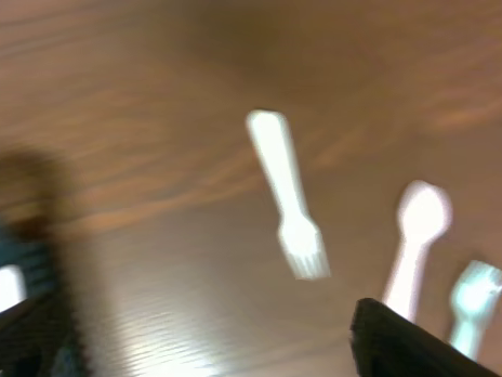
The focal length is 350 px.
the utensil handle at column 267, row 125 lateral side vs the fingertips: Right
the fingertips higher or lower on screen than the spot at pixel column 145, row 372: Higher
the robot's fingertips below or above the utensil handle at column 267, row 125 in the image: Below
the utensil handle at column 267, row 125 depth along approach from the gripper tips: 26.2 centimeters
